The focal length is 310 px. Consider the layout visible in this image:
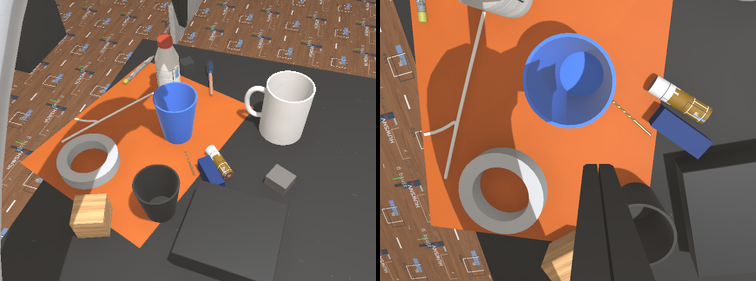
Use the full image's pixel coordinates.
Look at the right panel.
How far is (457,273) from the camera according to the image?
1513 millimetres

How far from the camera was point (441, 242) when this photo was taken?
147.9 cm

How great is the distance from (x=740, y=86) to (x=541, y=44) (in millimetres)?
228

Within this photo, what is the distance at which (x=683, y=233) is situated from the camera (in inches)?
15.85

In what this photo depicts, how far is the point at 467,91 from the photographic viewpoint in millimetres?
396

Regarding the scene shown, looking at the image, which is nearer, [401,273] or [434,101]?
[434,101]

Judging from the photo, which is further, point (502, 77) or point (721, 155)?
point (502, 77)

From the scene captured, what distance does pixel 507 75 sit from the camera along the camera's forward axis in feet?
1.25

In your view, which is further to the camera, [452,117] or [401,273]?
[401,273]

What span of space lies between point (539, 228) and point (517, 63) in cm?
22.3

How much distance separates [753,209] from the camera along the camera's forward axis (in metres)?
0.33

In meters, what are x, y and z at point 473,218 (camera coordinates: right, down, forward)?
(-0.126, 0.104, 0.418)

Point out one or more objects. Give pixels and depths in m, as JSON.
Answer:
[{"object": "cube", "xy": [559, 258], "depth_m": 0.380}, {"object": "block", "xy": [680, 131], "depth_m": 0.340}, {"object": "cup", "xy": [569, 80], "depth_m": 0.368}, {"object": "battery", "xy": [680, 99], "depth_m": 0.338}]

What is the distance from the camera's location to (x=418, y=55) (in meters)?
0.39

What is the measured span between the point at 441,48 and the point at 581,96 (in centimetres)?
18.3

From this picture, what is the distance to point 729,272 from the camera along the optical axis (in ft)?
1.16

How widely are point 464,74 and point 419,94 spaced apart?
0.07 m

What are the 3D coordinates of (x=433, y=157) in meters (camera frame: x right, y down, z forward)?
(-0.184, 0.024, 0.430)
